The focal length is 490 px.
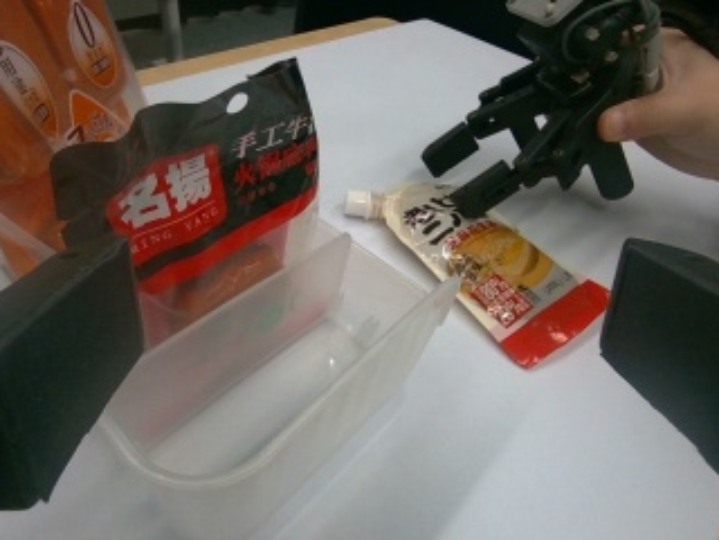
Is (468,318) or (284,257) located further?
(468,318)

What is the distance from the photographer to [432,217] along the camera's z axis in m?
0.33

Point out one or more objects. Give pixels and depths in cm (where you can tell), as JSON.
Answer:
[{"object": "clear bin", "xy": [313, 372]}, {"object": "black packet", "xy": [201, 192], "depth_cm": 15.8}]

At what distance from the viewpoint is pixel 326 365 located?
25.1 cm

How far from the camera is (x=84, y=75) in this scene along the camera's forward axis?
0.681 ft

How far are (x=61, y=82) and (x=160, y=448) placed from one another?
15.8cm

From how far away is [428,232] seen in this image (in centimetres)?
31.8

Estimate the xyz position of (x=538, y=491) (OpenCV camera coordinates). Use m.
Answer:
(0.080, 0.099, 0.221)

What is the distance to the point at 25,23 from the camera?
17.4cm

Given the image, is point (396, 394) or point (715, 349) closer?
point (715, 349)

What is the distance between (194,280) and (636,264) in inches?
5.54

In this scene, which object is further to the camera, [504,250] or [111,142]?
[504,250]

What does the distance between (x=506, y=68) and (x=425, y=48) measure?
101mm

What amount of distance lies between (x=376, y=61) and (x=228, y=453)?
1.553 feet

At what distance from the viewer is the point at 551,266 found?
1.034ft

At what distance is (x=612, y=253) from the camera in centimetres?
35.9

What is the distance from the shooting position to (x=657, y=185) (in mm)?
438

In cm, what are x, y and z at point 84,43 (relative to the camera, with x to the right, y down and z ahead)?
(-12.3, -10.1, 21.1)
